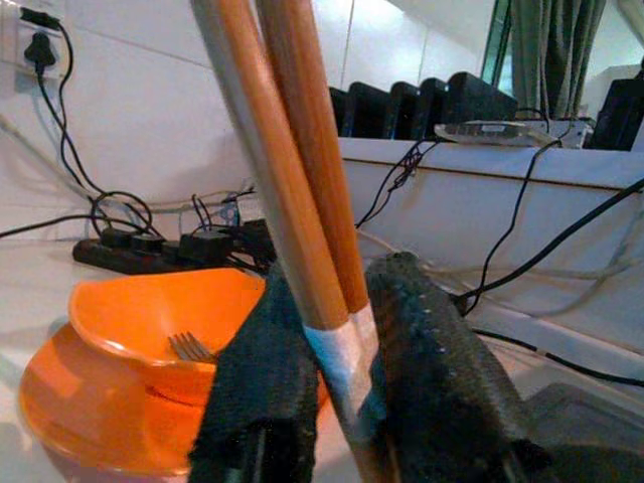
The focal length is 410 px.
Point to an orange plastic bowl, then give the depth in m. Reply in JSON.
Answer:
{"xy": [162, 322], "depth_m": 0.343}

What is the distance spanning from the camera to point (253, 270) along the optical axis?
580mm

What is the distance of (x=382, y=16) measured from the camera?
0.94m

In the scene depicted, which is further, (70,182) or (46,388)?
(70,182)

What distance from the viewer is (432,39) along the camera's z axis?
105.4 centimetres

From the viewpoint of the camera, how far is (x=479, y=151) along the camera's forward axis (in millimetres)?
502

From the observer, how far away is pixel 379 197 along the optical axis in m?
0.65

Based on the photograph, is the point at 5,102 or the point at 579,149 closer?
the point at 579,149

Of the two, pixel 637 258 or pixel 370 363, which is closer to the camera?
pixel 370 363

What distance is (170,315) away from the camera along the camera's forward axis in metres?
0.35

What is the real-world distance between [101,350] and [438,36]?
111.0cm

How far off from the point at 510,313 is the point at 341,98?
522 millimetres

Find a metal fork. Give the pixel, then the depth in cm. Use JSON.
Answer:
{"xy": [189, 347], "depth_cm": 33.6}

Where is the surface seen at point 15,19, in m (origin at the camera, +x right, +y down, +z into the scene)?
(-0.385, -0.274, 0.510)

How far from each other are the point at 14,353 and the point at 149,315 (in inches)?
4.10

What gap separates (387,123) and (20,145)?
1.868ft

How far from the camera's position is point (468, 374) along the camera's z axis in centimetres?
5.9

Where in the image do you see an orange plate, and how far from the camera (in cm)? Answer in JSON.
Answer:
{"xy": [92, 413], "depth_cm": 24.9}

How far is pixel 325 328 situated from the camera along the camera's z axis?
0.07 metres

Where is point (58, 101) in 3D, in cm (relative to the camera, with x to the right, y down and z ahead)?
(-38.7, -20.1, 59.4)
